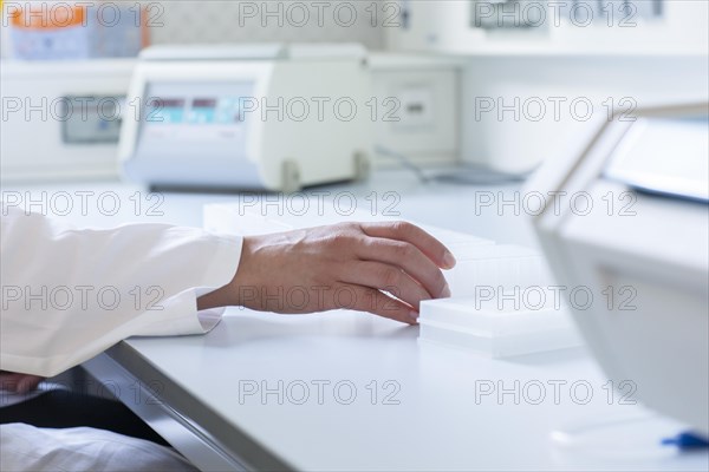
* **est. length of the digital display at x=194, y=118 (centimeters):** 14.3
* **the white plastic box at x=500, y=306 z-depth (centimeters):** 145.0
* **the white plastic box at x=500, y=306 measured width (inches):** 3.6
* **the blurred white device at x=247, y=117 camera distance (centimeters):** 235.9
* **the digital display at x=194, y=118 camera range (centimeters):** 241.4
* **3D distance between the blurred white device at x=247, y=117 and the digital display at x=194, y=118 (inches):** 3.7
